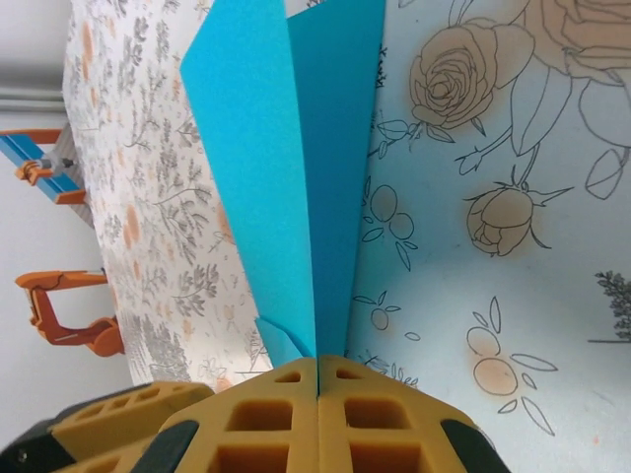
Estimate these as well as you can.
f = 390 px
**Question:** For the log: distance between point (123, 393) and point (35, 35)?
A) 608 millimeters
B) 320 millimeters
**Answer:** A

**Question:** If you measured straight from point (15, 304) to point (392, 176) with a ruler, what would you get?
A) 648 millimeters
B) 354 millimeters
C) 1189 millimeters
D) 193 millimeters
**Answer:** A

**Question:** How far apart are point (458, 69) and point (240, 386) in real space, point to point?
A) 65 millimeters
B) 94 millimeters
**Answer:** B

